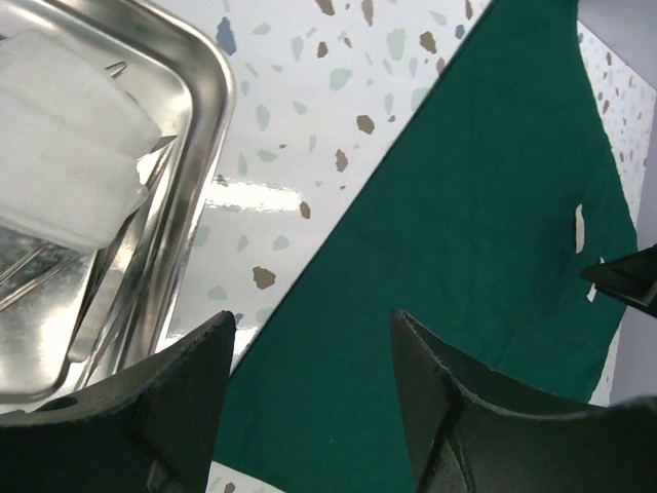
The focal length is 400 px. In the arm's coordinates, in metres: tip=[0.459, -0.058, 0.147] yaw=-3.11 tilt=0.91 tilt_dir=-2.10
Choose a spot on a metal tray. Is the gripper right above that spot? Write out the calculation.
Metal tray: pixel (177, 74)
Where the gripper would land: (200, 268)
Offset right in the picture ≈ -0.012 m
Offset up in the picture ≈ 0.115 m
Picture right, in the arm's axes = (cos(yaw), sin(yaw)) = (cos(-3.11), sin(-3.11)) = (-1.000, -0.032)
Picture up, in the arm's axes = (-sin(yaw), cos(yaw)) = (0.032, -1.000)
Move = offset right * picture right + offset up * picture up = -0.012 * (-1.000, -0.032) + 0.115 * (0.032, -1.000) = (0.016, -0.115) m
Target = tip + move = (0.459, -0.058) + (0.016, -0.115) = (0.475, -0.173) m
Distance to move = sqrt(0.016^2 + (-0.115)^2) = 0.116 m
Lined up (within 0.02 m)? 0.116 >= 0.02, so no
